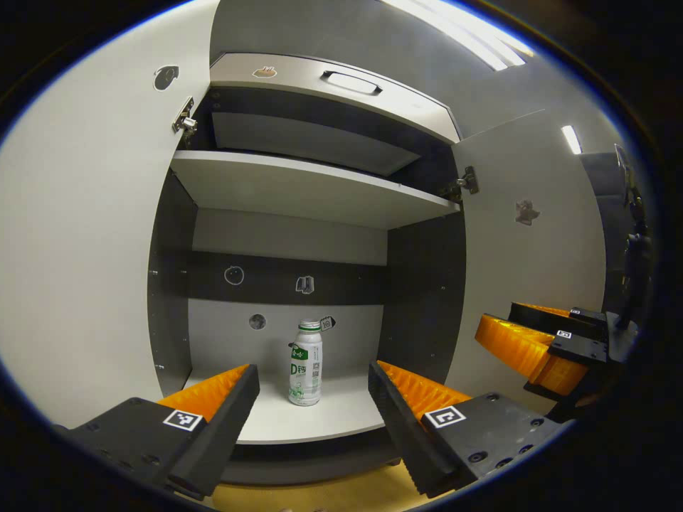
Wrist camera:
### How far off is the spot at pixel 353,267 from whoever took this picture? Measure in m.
Somewhere near 0.571 metres.

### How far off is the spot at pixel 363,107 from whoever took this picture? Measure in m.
Somewhere near 0.317 metres.

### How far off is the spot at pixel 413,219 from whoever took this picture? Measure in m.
Somewhere near 0.496 metres.

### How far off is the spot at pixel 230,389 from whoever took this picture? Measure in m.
Somewhere near 0.099 metres.

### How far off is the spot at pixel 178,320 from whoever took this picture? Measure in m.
Somewhere near 0.331 metres.

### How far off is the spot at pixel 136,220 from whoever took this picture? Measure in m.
Somewhere near 0.147 metres.

